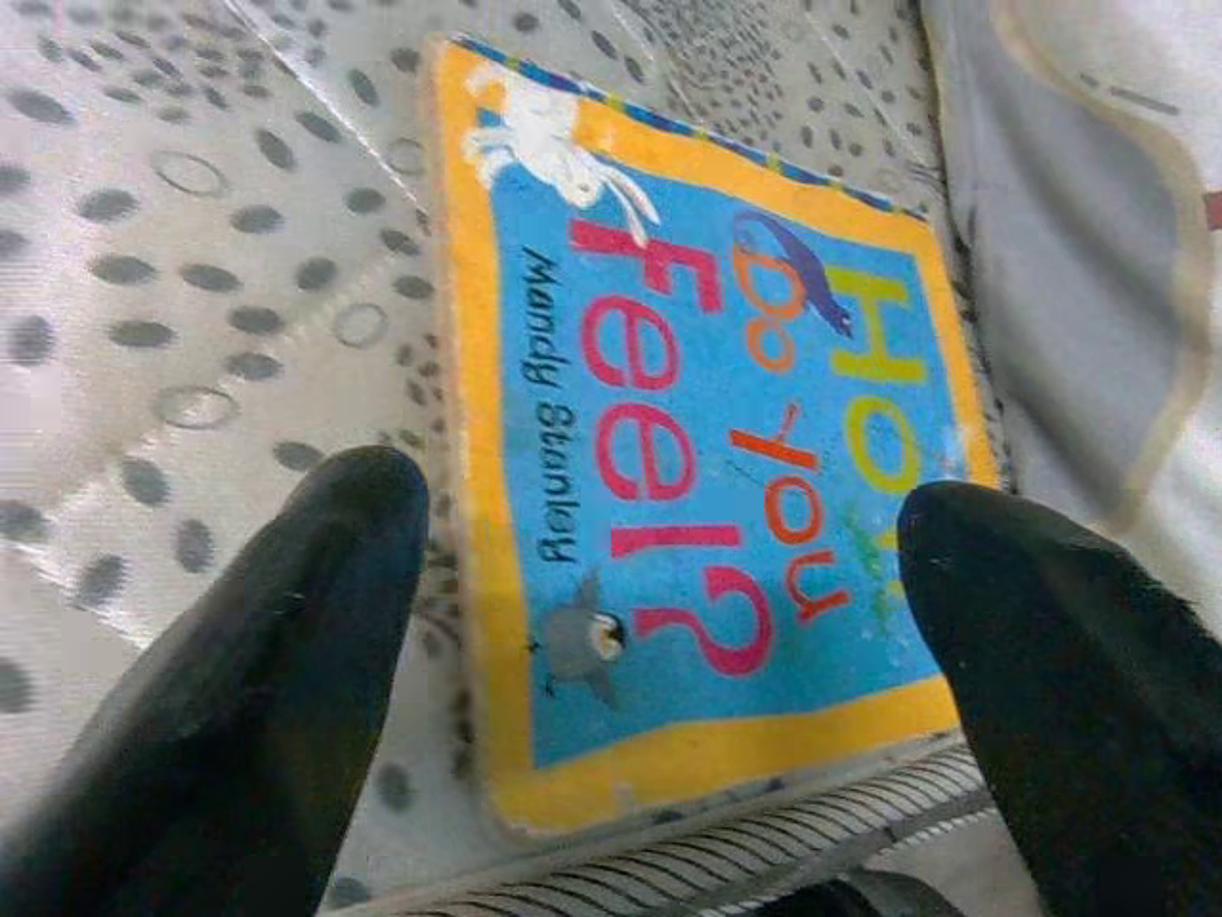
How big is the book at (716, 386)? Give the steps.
Real span ≈ 16.3 cm
Opposite edges: (694, 127), (750, 780)
Span in the image = √((750 − 694)² + (780 − 127)²) = 655 px
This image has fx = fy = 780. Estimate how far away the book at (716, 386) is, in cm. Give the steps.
Depth = focal length × real span ÷ span in the image = 780 × 16.3 ÷ 655 = 19.4 cm
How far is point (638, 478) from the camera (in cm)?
16.1
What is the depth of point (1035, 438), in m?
0.264
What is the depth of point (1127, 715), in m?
0.062
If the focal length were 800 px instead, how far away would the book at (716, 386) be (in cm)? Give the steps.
Depth = focal length × real span ÷ span in the image = 800 × 16.3 ÷ 655 = 19.9 cm
